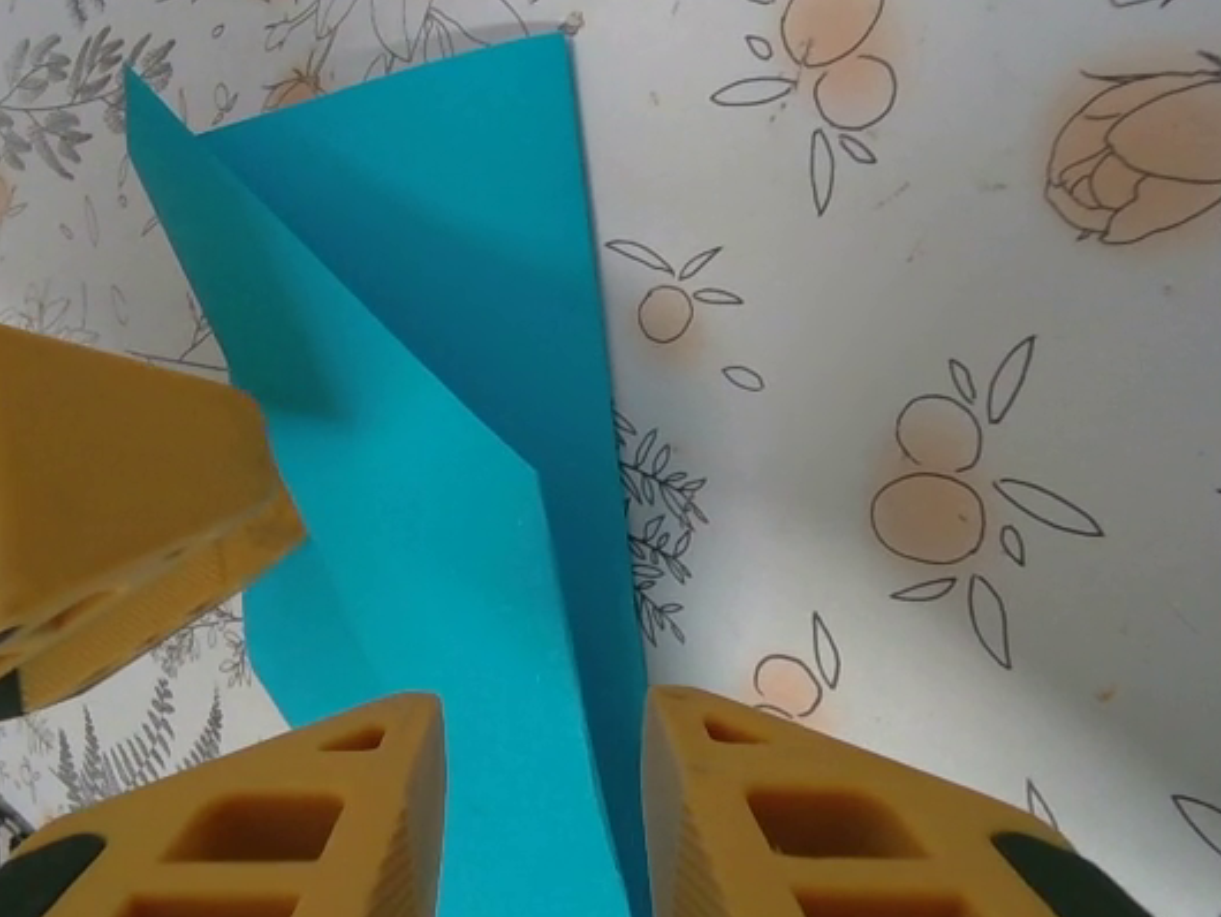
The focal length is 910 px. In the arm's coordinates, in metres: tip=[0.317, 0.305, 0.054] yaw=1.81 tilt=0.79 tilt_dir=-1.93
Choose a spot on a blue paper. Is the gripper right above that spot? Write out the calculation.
Blue paper: pixel (381, 240)
Spot straight below the gripper: (727, 645)
Error right in the image ≈ -0.056 m
Error up in the image ≈ 0.059 m
Image right, in the arm's axes = (cos(yaw), sin(yaw)) = (cos(1.81), sin(1.81)) = (-0.237, 0.972)
Image up, in the arm's axes = (-sin(yaw), cos(yaw)) = (-0.972, -0.237)
Move = error right * image right + error up * image up = -0.056 * (-0.237, 0.972) + 0.059 * (-0.972, -0.237) = (-0.044, -0.068) m
Target = tip + move = (0.317, 0.305) + (-0.044, -0.068) = (0.273, 0.237) m
Length of the move = sqrt((-0.044)^2 + (-0.068)^2) = 0.081 m
Lined up (within 0.02 m)? 0.081 >= 0.02, so no
